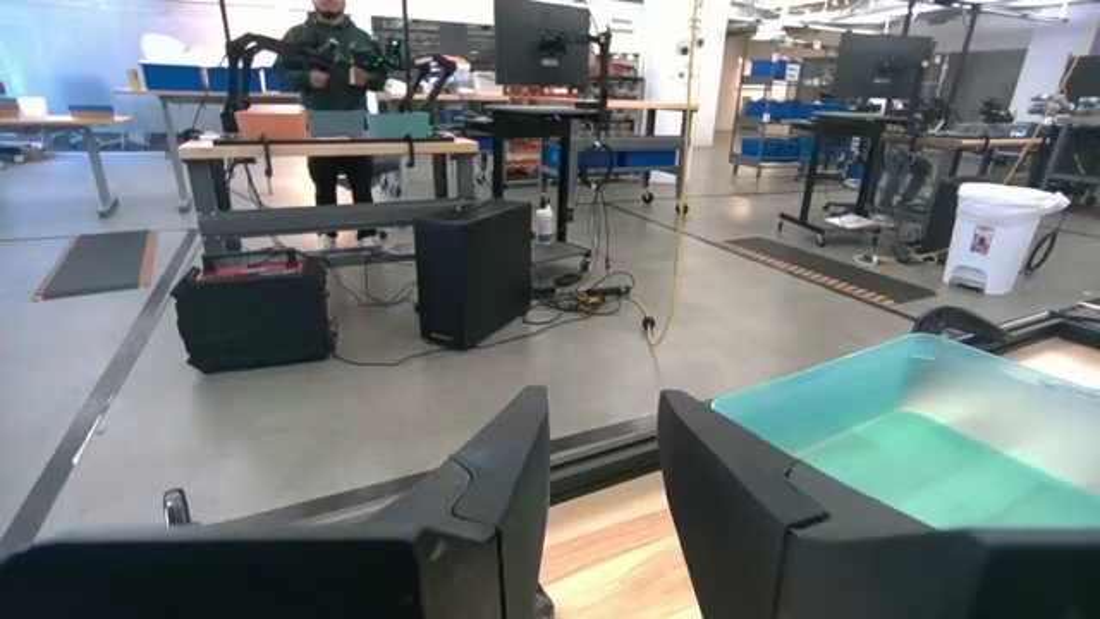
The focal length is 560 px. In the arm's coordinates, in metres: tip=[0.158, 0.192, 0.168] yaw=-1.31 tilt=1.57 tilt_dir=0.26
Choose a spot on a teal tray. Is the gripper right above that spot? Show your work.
Teal tray: pixel (910, 429)
Going straight down, the gripper lands: below the image
Gap right in the image ≈ 0.275 m
Gap up in the image ≈ 0.282 m
Image right, in the arm's axes = (cos(yaw), sin(yaw)) = (cos(-1.31), sin(-1.31)) = (0.258, -0.966)
Image up, in the arm's axes = (-sin(yaw), cos(yaw)) = (0.966, 0.258)
Move = gap right × image right + gap up × image up = 0.275 × (0.258, -0.966) + 0.282 × (0.966, 0.258) = (0.343, -0.193) m
Target = tip + move = (0.158, 0.192) + (0.343, -0.193) = (0.501, -0.001) m
Distance to move = √(0.343² + (-0.193)²) = 0.394 m
Lined up (within 0.02 m)? 0.394 ≥ 0.02, so no
